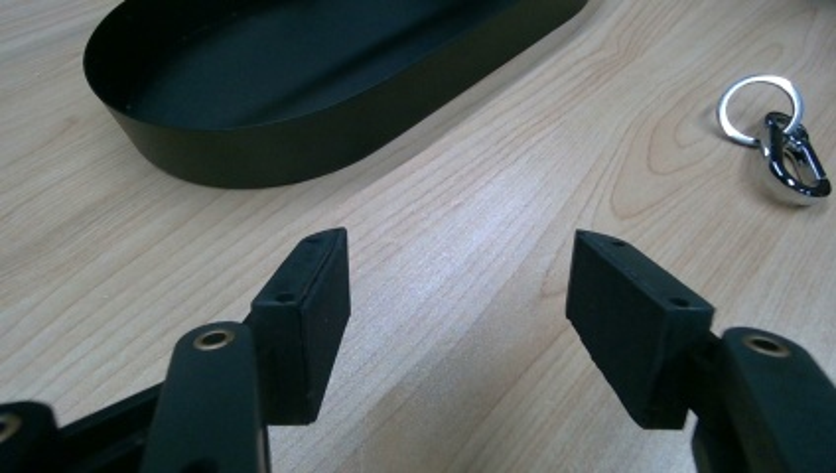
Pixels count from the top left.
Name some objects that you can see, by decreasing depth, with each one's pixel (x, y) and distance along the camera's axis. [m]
- black oval tray: [221, 93]; 0.209 m
- silver metal keychain: [789, 168]; 0.162 m

